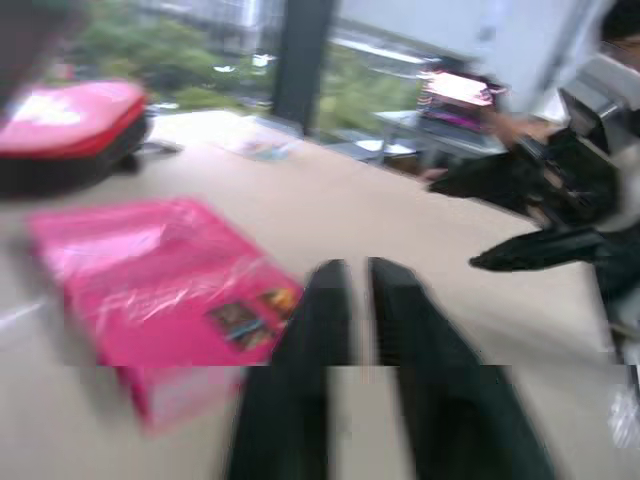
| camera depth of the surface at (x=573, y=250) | 9in |
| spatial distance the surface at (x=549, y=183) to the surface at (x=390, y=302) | 9in |
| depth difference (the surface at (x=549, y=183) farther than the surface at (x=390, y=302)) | 7in |
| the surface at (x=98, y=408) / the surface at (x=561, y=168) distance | 12in |
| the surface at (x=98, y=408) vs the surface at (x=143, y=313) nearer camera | the surface at (x=98, y=408) |
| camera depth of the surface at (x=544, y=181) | 10in |
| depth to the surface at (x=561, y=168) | 10in |
